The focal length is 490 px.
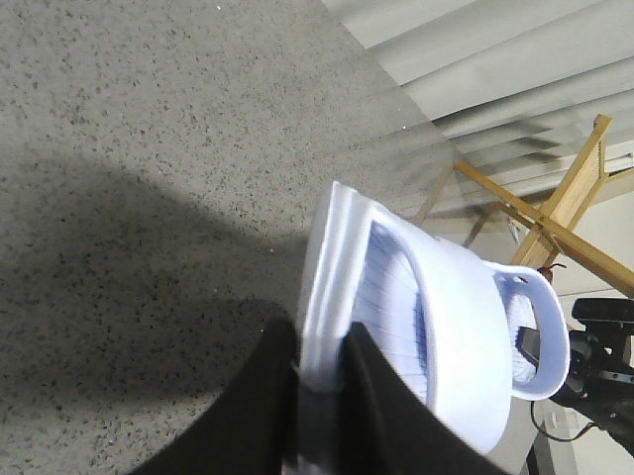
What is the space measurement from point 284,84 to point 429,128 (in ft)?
1.68

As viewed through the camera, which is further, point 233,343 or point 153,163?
point 233,343

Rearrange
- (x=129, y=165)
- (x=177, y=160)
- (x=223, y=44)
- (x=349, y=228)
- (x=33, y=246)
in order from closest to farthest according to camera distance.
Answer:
(x=349, y=228), (x=33, y=246), (x=129, y=165), (x=177, y=160), (x=223, y=44)

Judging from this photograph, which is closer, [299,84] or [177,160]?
[177,160]

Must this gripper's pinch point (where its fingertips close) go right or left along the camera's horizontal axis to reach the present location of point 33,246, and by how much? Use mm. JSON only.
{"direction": "left", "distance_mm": 111}

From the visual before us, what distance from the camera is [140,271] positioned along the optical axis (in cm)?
23.6

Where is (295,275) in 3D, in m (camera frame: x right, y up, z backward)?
(-0.016, -0.043, -0.365)

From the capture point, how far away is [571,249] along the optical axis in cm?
88.3

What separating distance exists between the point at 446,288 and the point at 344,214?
0.04m

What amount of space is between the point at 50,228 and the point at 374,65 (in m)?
0.54

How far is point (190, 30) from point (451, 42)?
42.8 cm

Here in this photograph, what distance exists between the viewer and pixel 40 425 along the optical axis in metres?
0.18

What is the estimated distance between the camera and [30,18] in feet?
0.70

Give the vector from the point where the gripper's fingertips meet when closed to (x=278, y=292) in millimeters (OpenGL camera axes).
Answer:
(-27, -19, -223)

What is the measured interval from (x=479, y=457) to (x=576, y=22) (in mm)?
733

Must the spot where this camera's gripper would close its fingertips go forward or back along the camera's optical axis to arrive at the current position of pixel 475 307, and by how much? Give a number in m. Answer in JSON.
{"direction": "forward", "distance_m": 0.029}

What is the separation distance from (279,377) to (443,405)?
6.3cm

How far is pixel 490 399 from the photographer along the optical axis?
5.46 inches

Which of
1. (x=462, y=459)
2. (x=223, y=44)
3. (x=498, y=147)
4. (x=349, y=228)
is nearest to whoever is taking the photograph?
(x=462, y=459)

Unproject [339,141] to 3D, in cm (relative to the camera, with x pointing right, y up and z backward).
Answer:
(2.2, 7.8, -49.5)

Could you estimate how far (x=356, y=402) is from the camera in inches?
3.44

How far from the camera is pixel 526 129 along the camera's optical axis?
98.2 cm

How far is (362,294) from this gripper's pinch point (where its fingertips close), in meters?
0.05

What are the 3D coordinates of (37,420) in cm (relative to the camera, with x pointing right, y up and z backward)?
(-10.3, -7.4, -18.1)

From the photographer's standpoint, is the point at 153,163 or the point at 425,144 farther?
the point at 425,144

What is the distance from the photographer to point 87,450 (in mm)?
196

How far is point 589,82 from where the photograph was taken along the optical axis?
82.8 centimetres
